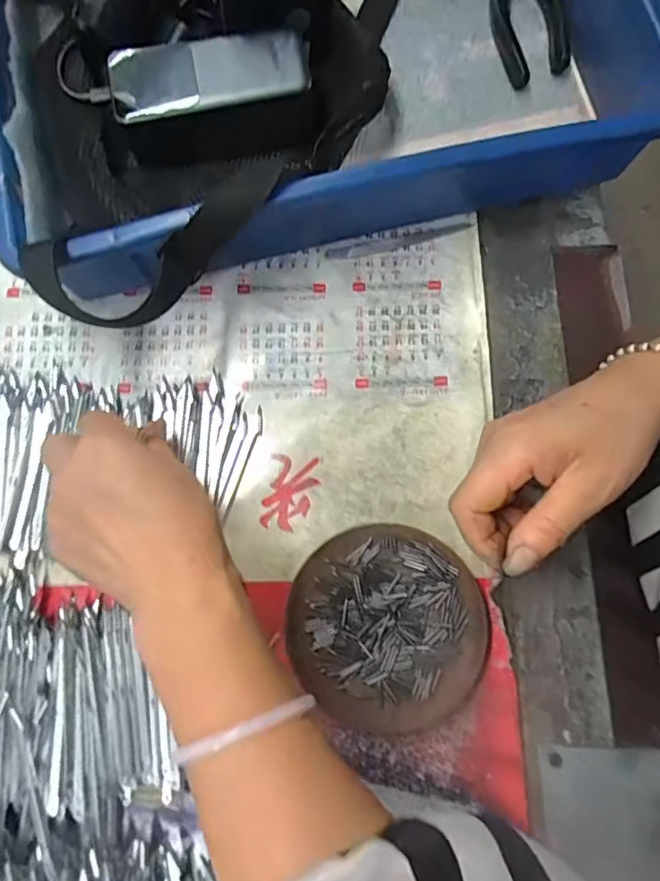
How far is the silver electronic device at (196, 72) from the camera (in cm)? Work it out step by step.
Endpoints: (108, 90), (305, 57)
Physical span ~ 13.4 cm
Span in the image = sqrt((305 - 108)**2 + (90 - 57)**2) = 200 px
Focal length ~ 540 px
Depth = focal length * physical span / span in the image = 540 * 13.4 / 200 = 36.2 cm
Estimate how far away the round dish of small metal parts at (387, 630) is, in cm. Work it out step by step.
Endpoints: (387, 523), (387, 738)
Physical span ~ 13.2 cm
Span in the image = 738 - 523 = 215 px
Depth = focal length * physical span / span in the image = 540 * 13.2 / 215 = 33.2 cm
